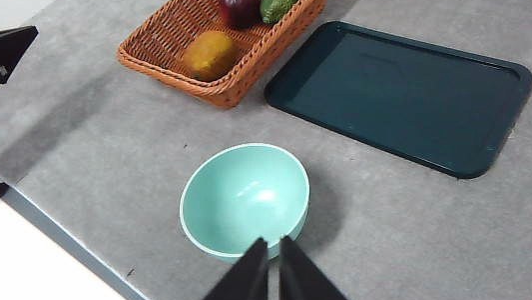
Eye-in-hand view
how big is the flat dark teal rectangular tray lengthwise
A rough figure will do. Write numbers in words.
Twenty-seven centimetres
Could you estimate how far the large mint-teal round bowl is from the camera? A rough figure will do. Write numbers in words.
Forty-five centimetres
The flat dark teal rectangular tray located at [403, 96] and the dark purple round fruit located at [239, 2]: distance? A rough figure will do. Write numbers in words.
Twenty-five centimetres
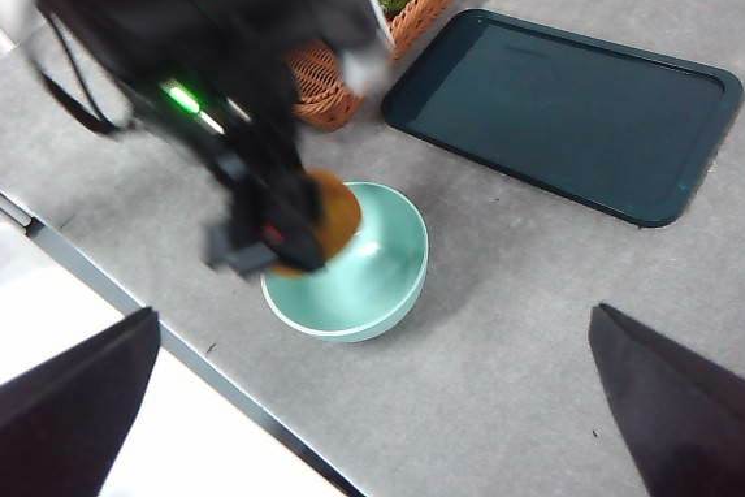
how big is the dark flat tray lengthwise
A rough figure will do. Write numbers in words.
Twenty-seven centimetres
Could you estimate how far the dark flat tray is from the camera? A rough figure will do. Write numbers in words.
Forty-nine centimetres
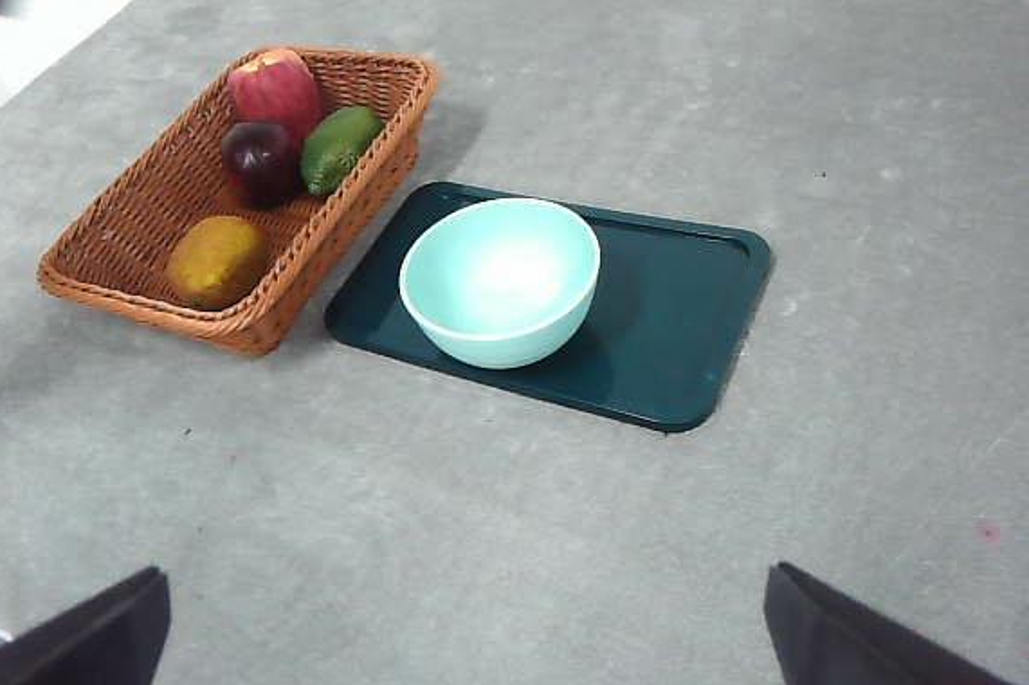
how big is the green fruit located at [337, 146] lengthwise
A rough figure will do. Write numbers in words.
Seven centimetres
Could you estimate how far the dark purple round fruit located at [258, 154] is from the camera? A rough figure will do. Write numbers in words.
Fifty-nine centimetres
